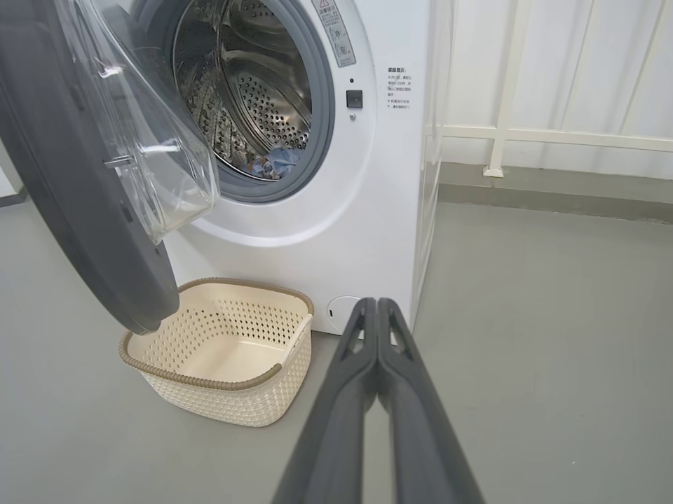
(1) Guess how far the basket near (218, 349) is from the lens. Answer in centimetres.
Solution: 68.6 cm
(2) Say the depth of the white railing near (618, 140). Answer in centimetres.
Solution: 97.7 cm
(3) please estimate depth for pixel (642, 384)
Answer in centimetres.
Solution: 51.6 cm
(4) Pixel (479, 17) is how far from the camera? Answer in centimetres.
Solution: 94.6 cm
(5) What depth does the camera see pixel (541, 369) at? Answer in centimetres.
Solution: 56.2 cm
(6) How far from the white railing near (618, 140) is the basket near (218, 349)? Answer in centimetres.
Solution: 126.9 cm
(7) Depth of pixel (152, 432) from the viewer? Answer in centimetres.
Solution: 54.1 cm
